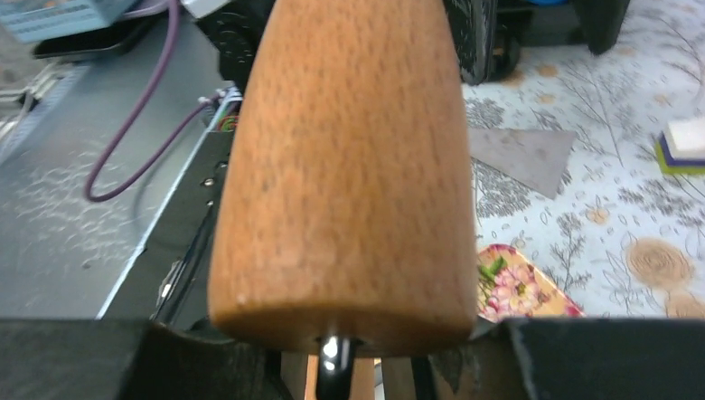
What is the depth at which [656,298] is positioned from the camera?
0.27 meters

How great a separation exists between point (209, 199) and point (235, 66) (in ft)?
0.47

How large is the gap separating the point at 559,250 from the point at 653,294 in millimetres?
66

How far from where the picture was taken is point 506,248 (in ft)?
1.01

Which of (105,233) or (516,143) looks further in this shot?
(105,233)

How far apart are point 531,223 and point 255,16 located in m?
0.31

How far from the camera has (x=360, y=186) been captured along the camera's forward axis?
0.170 feet

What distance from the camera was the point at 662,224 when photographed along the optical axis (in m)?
0.30

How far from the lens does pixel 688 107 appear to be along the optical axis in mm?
360

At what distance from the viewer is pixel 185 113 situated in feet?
1.75

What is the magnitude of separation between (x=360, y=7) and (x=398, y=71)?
13 millimetres

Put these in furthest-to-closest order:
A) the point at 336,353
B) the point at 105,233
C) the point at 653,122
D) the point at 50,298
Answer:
the point at 105,233, the point at 50,298, the point at 653,122, the point at 336,353

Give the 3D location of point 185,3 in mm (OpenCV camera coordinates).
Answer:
(-156, -184, 361)

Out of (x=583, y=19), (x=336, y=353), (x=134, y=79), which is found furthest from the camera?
(x=134, y=79)

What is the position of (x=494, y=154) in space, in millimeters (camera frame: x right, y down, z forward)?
(136, -44, 376)

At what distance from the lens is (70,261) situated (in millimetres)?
417

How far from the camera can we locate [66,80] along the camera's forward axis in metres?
0.68

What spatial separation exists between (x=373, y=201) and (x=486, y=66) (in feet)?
0.62

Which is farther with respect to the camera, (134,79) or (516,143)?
(134,79)

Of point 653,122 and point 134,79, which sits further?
point 134,79

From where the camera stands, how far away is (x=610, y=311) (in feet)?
0.91

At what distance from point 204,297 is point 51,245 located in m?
0.23

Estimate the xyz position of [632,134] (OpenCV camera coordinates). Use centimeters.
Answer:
(25.5, -6.0, 35.6)
